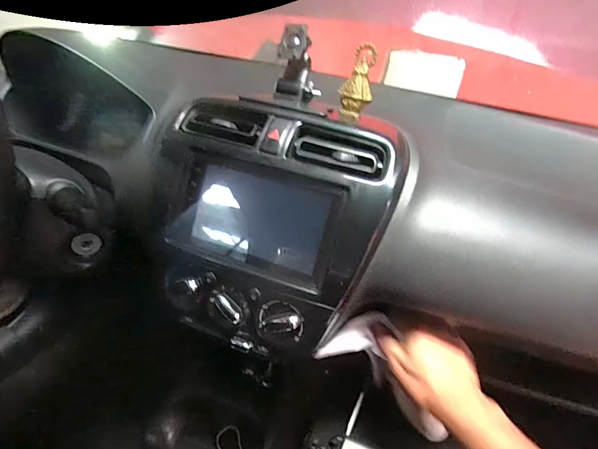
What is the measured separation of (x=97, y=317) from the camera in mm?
563

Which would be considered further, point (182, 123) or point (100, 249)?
point (100, 249)

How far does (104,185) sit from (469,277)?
1.617 ft

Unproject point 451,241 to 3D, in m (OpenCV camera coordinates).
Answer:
(0.156, 0.017, 0.387)

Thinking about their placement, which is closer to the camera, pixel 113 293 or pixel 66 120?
pixel 113 293

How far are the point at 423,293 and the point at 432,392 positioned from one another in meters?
0.10

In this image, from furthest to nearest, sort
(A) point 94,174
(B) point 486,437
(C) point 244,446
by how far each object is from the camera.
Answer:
(C) point 244,446 → (A) point 94,174 → (B) point 486,437

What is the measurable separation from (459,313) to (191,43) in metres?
0.80

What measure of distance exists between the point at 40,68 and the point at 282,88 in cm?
45.7

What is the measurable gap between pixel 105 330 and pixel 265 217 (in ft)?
1.10

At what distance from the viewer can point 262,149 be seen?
1.381 feet

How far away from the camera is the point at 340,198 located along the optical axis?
0.40m

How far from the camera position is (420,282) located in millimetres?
393

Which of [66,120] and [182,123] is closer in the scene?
[182,123]

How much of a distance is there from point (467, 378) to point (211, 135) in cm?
38.9

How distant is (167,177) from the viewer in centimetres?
44.9

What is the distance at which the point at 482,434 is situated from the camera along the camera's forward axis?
1.152ft

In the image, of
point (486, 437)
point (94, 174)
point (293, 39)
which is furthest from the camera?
point (94, 174)

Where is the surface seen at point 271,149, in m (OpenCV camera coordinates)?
(-0.031, -0.083, 0.418)

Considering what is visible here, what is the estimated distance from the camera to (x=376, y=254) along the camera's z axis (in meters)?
0.40

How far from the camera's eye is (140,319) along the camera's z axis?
58.5cm

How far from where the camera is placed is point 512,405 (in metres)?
0.64

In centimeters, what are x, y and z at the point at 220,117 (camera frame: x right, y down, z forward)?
(-9.3, -12.7, 44.9)
